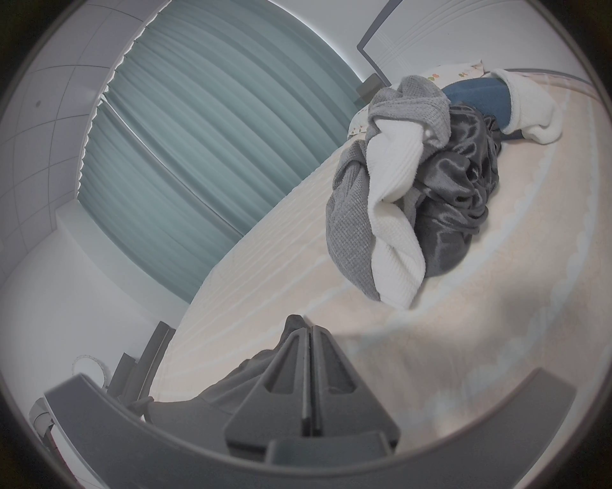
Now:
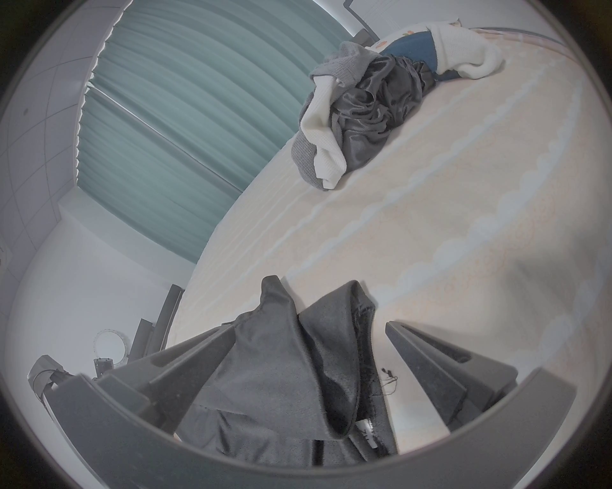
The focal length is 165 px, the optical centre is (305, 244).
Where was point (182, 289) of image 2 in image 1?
[171, 329]
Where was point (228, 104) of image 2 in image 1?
[236, 144]
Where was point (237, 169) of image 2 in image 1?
[240, 212]
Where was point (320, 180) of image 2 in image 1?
[378, 293]
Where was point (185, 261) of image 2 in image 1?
[177, 298]
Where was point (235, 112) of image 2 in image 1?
[243, 154]
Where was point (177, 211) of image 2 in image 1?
[174, 247]
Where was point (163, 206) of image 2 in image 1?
[160, 239]
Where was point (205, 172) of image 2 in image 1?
[207, 211]
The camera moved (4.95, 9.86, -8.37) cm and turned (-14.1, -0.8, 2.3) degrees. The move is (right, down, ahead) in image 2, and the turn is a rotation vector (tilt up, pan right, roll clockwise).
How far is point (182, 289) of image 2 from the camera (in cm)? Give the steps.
Same point in image 1: (171, 329)
Lens distortion: too large to triangulate
Depth by eye: about 205.1 cm
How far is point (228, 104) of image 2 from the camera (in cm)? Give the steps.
Same point in image 1: (236, 144)
Lens distortion: too large to triangulate
Depth by eye: about 103.2 cm
